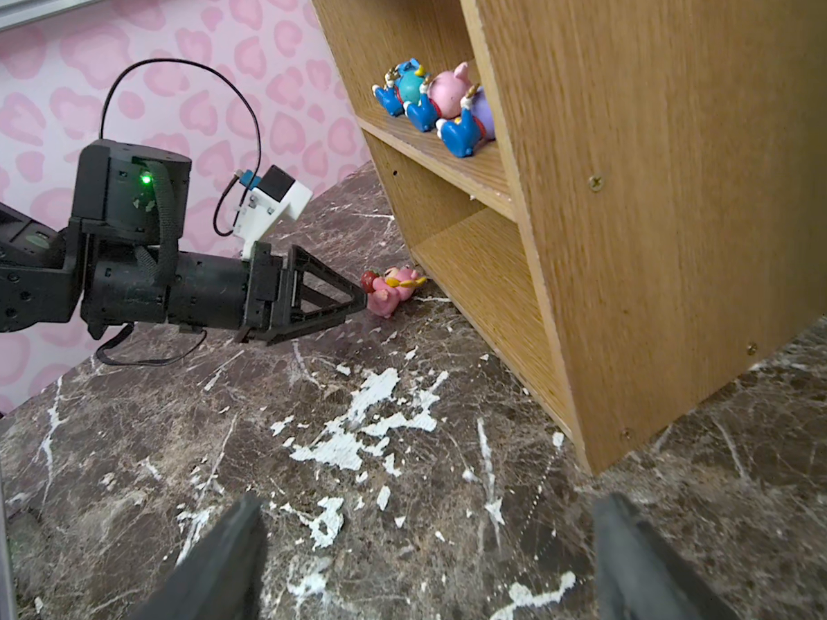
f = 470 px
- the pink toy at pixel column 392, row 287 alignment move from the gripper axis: Left by 1.5 inches, down by 5.8 inches
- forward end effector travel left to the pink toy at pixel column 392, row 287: 13.4 inches
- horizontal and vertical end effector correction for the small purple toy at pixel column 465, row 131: Right by 0.7 inches, up by 1.3 inches
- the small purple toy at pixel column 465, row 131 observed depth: 9.9 inches
